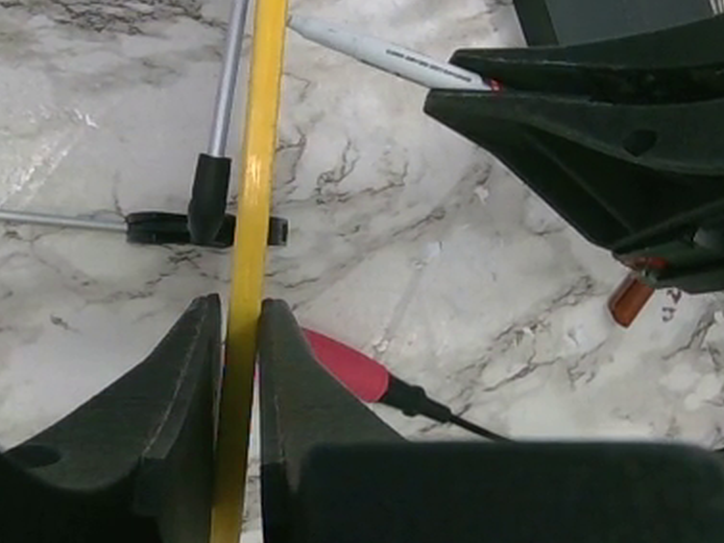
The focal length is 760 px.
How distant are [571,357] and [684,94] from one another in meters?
0.22

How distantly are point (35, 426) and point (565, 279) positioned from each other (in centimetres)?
27.7

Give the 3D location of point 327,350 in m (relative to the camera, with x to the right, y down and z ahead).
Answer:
(-0.017, 0.036, 0.351)

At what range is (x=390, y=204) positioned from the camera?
381 mm

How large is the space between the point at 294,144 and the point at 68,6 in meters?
0.12

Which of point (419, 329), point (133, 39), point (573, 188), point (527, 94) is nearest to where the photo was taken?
point (527, 94)

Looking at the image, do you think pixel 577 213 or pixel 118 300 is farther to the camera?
pixel 118 300

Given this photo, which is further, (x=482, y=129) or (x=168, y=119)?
(x=168, y=119)

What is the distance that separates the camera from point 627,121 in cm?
21.4

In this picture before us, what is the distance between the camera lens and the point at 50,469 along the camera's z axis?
0.219 feet

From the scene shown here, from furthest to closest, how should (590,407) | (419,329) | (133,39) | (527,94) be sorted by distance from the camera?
(590,407), (419,329), (133,39), (527,94)

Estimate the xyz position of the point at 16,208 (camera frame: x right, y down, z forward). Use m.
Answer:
(-0.153, -0.028, 0.316)

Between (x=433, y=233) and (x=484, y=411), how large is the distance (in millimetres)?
97

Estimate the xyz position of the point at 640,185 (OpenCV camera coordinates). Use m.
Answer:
(0.084, -0.027, 0.239)

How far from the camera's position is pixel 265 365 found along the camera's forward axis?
11.2 centimetres

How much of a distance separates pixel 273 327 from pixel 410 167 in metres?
0.27

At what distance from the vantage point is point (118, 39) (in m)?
0.33

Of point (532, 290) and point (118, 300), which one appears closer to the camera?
point (118, 300)

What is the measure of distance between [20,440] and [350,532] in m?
0.33

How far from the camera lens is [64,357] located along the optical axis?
0.33 m

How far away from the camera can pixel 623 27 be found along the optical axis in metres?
0.40

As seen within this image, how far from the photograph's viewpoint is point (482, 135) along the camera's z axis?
264mm

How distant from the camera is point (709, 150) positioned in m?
0.19
